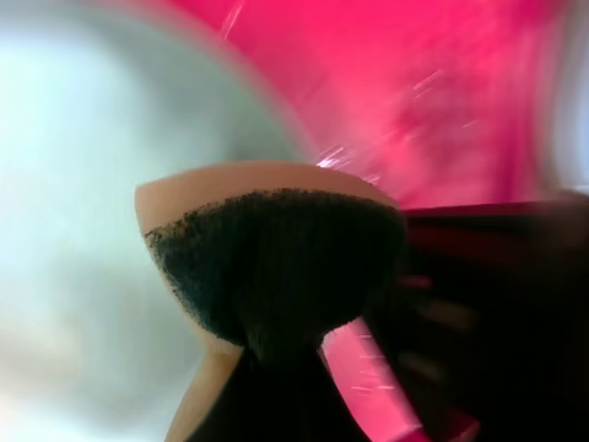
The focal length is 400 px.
1. camera to the spot at (266, 262) longer than camera to the spot at (63, 300)? (yes/no)
no
2. For this image, determine the depth of the spot at (354, 71). A rough figure will do.
roughly 17 cm
3. Of the two, the spot at (23, 292) and the spot at (140, 403), which one is farther back?
the spot at (140, 403)
4. How far from the camera would you say the spot at (211, 264) is? A rough figure will do.
roughly 8 cm
5. depth of the spot at (317, 66)
A rough figure will do.
roughly 16 cm
6. What is the Euclidean distance between the spot at (266, 262) and the spot at (63, 300)? A rough figure will do.
roughly 8 cm
